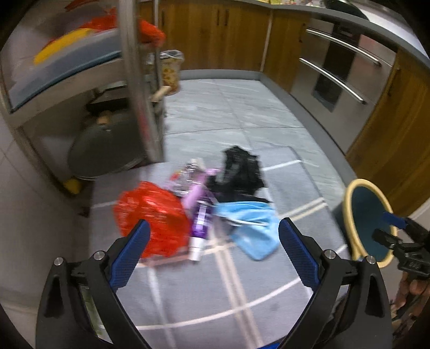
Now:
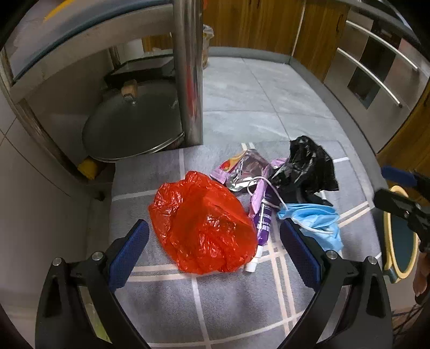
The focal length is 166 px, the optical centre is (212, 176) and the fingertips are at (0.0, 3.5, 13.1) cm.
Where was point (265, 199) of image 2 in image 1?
[203, 201]
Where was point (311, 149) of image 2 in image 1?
[236, 156]
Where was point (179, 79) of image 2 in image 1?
[132, 114]
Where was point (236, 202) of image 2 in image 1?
[176, 204]
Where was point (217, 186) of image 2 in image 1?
[162, 192]
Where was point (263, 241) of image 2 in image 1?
[205, 235]
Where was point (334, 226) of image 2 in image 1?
[270, 219]
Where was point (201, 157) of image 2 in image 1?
[156, 172]
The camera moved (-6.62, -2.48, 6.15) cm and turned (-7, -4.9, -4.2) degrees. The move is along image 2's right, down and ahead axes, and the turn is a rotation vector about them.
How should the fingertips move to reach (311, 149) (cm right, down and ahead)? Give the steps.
In image 1: (236, 156)
Lens distortion: too large to triangulate
Depth ≈ 18.8 cm
Right of the camera ≈ 13.0 cm
Down from the camera ≈ -3.5 cm
Offset = (right, down, depth) − fingertips = (13.0, -3.5, 18.8) − (0.0, 3.5, 13.1) = (13.0, -7.0, 5.7) cm
Between the fingers? no
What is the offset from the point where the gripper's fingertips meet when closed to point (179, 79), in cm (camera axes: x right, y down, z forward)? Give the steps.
In image 1: (132, 114)
Lens distortion: too large to triangulate
Depth ≈ 18.7 cm
Right of the camera ≈ -4.3 cm
Down from the camera ≈ -12.6 cm
Offset = (right, down, depth) − fingertips = (-4.3, -12.6, 18.7) − (0.0, 3.5, 13.1) = (-4.3, -16.1, 5.6) cm
Between the fingers? no
